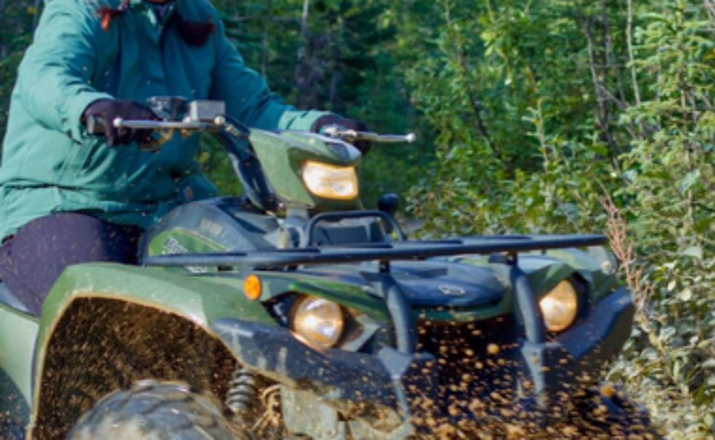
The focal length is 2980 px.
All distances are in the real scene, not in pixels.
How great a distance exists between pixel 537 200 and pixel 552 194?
138mm

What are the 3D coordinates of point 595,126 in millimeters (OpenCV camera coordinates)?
(1553, -608, 19445)

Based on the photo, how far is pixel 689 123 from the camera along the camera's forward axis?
1656 cm

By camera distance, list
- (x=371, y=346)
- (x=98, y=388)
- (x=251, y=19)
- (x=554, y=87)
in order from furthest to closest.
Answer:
(x=251, y=19), (x=554, y=87), (x=98, y=388), (x=371, y=346)

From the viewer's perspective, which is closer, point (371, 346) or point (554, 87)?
point (371, 346)

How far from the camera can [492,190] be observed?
68.8 ft

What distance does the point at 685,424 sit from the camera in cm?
1164

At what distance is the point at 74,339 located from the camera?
7.49 metres

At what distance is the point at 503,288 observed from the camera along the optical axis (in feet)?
23.3

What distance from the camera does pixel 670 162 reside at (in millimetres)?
14724

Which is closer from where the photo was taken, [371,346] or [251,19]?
[371,346]

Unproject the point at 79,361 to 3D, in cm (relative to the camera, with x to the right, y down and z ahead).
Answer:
(-71, 36, 761)

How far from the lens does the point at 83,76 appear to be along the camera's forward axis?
27.0 feet

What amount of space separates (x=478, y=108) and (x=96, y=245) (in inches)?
624

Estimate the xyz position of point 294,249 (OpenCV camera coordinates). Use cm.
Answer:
(-15, 7, 690)

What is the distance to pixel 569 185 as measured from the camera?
17.2 m

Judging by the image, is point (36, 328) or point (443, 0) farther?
point (443, 0)

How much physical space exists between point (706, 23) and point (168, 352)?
875 cm

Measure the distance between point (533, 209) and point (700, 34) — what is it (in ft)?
5.70

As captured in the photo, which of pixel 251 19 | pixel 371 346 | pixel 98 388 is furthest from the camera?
pixel 251 19

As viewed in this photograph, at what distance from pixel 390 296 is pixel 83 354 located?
1.26m

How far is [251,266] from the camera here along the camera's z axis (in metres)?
6.70

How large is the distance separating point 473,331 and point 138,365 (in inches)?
41.6
